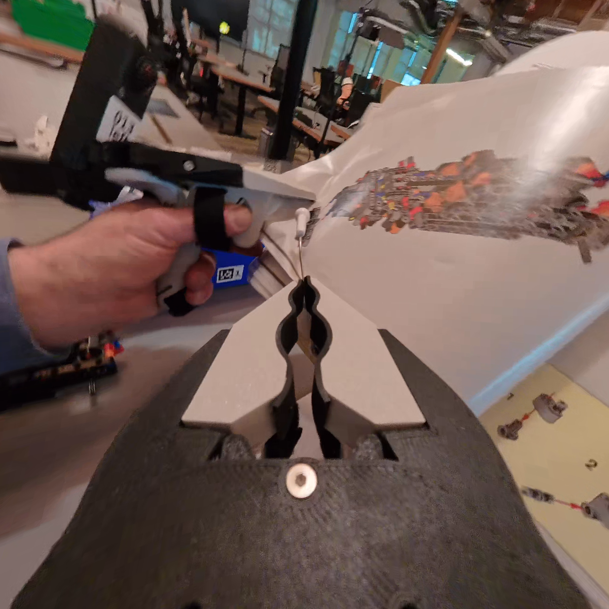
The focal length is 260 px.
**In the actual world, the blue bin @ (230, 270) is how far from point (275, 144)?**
Close to 0.622 meters.

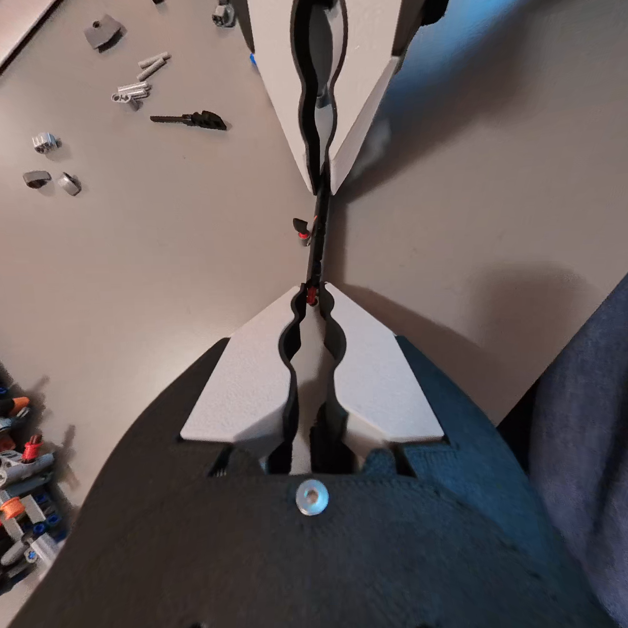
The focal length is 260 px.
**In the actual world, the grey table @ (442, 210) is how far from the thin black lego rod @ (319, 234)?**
Close to 0.078 meters.

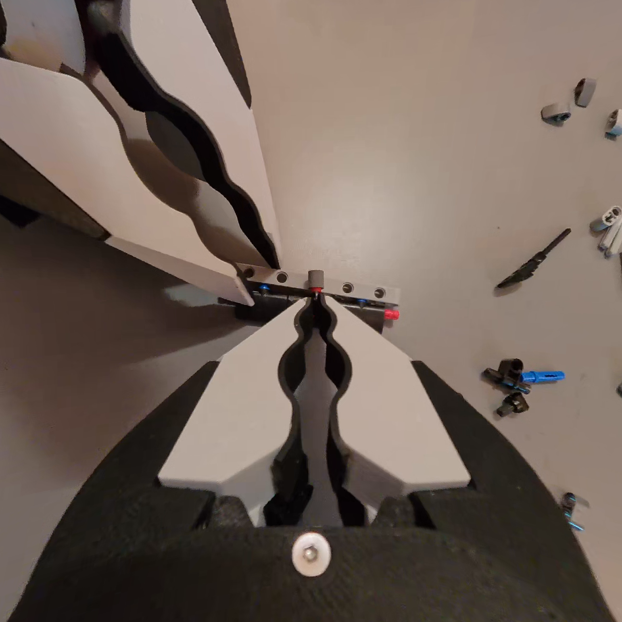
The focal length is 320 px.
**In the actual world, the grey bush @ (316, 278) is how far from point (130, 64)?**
Close to 0.095 meters.

